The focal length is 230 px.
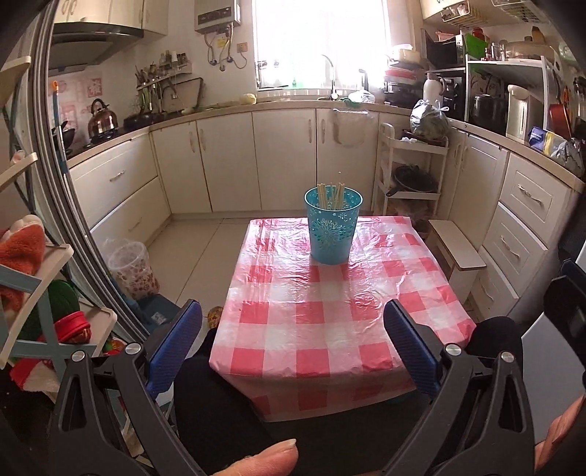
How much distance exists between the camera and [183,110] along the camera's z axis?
144.7cm

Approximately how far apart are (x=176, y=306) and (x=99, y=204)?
69.1 centimetres

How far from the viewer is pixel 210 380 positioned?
311 millimetres

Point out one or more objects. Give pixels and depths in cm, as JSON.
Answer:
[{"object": "blue cup", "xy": [333, 227], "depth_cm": 47.3}, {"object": "table", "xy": [330, 330], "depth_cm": 39.2}]

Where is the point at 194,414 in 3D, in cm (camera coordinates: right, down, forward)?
(-15.5, 28.3, 25.2)

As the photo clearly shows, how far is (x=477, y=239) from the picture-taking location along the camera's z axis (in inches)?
31.10

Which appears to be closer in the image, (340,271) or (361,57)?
(340,271)

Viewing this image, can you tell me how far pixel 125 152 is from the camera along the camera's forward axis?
101.0 cm

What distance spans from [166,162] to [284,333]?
57.73 inches

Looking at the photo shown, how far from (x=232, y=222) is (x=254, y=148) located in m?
0.554

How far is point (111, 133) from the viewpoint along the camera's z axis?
3.307ft

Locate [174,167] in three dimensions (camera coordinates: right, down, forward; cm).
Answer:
(-81.3, -48.9, 136.7)

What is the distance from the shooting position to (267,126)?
120.8 centimetres

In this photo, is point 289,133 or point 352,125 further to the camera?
point 289,133

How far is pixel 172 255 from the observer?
128.6 centimetres

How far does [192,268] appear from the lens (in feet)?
3.903

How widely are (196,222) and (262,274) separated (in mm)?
1255
